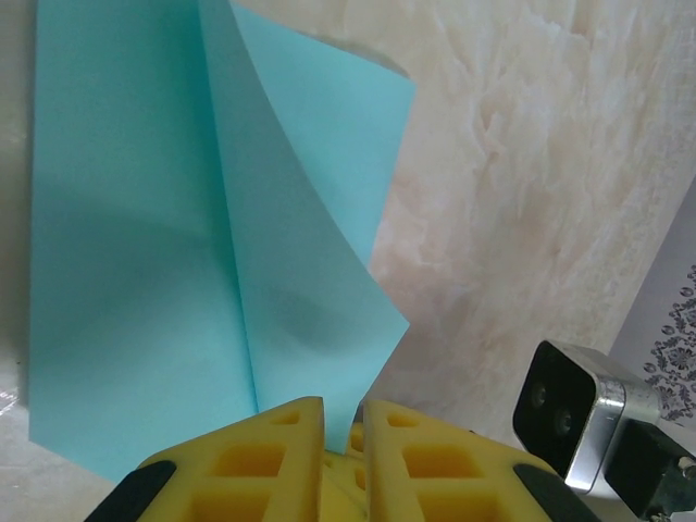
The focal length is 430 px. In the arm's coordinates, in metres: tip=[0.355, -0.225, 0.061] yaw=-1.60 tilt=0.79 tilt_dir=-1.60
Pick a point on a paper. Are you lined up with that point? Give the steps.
Paper: pixel (207, 296)
Going straight down, the gripper lands at: (248, 347)
Error right in the image ≈ -0.006 m
Error up in the image ≈ 0.016 m
Image right, in the arm's axes = (cos(yaw), sin(yaw)) = (cos(-1.60), sin(-1.60)) = (-0.029, -1.000)
Image up, in the arm's axes = (-sin(yaw), cos(yaw)) = (1.000, -0.029)
Move = error right · image right + error up · image up = -0.006 · (-0.029, -1.000) + 0.016 · (1.000, -0.029) = (0.016, 0.006) m
New position = tip + move = (0.355, -0.225) + (0.016, 0.006) = (0.371, -0.219) m
Distance to move = √(0.016² + 0.006²) = 0.017 m
Lined up (within 0.02 m)? 0.017 < 0.02, so yes
